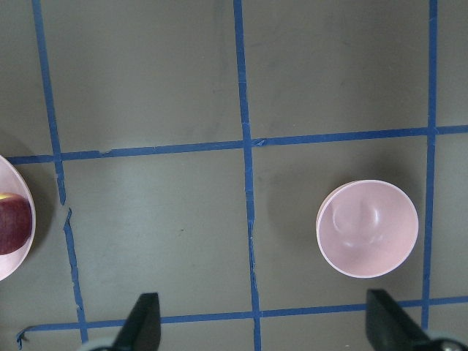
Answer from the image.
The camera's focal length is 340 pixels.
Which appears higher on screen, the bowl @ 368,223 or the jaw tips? The bowl @ 368,223 is higher in the photo.
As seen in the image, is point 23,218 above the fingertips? Yes.
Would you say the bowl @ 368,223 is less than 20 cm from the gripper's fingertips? No
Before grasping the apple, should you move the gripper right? No
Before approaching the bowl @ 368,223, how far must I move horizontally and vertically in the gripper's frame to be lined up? Move the gripper 15.8 cm right and 3.2 cm down.
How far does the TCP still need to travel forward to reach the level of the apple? The apple is 22.9 cm ahead.
